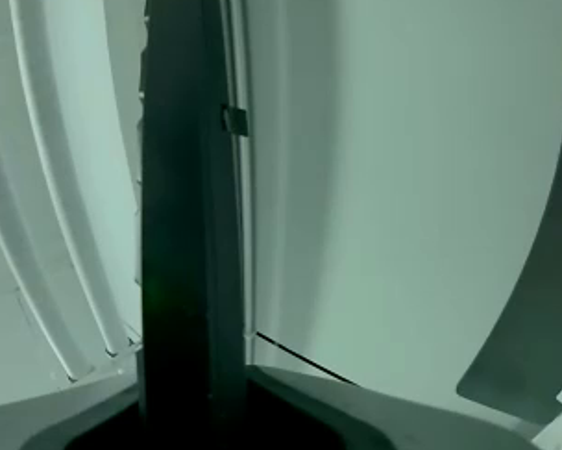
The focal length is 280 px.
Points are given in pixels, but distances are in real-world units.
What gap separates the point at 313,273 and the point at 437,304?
38.3cm

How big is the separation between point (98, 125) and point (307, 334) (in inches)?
41.31

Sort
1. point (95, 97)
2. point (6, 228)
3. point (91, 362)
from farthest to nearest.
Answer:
point (91, 362) > point (95, 97) > point (6, 228)

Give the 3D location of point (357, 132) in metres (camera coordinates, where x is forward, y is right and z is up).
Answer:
(0.711, 0.199, 0.230)

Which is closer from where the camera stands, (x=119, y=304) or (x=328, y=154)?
(x=328, y=154)

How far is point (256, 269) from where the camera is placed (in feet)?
3.627

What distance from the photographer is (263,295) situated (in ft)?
3.700

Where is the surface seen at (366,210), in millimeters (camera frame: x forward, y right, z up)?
(771, 231, 39)

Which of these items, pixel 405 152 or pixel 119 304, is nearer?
pixel 405 152

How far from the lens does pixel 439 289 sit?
2.352ft

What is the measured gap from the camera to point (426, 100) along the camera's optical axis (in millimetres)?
597

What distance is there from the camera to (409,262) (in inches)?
29.34

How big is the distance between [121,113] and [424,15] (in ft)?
2.716

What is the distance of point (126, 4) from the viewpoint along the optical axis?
0.617m

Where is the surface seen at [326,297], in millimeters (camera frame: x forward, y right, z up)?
(947, 156, -238)

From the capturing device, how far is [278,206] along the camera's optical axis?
0.941 metres

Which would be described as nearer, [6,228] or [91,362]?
[6,228]

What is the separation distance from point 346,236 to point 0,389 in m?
2.611

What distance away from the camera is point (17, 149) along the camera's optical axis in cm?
52.5

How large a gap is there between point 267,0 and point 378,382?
1.255 metres

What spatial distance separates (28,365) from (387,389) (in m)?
2.375

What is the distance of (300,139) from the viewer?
0.812 metres

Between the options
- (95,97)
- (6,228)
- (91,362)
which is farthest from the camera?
(91,362)
